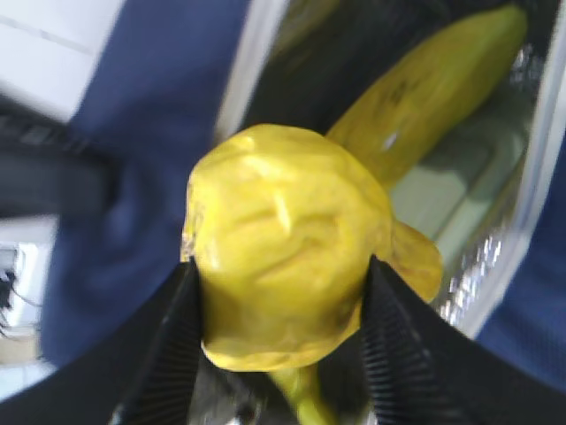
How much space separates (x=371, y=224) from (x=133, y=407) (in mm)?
74

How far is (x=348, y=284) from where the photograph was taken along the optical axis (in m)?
0.110

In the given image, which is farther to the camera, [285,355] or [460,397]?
[285,355]

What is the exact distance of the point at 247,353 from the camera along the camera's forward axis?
0.112m

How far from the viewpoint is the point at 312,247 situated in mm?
106

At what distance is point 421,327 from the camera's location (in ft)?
0.273

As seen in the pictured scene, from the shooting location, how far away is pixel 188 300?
0.313 ft

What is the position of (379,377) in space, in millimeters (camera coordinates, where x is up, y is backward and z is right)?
(-40, -97, 21)

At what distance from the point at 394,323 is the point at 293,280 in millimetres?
27

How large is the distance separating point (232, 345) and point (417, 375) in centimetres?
5.3

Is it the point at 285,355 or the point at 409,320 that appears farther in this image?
the point at 285,355

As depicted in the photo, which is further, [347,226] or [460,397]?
[347,226]

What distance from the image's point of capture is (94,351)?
76 millimetres

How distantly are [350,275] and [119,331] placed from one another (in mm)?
55

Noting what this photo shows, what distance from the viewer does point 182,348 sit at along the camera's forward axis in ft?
0.298

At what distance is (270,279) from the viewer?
0.342 feet

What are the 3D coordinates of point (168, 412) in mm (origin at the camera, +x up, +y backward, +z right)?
(-40, -81, -22)
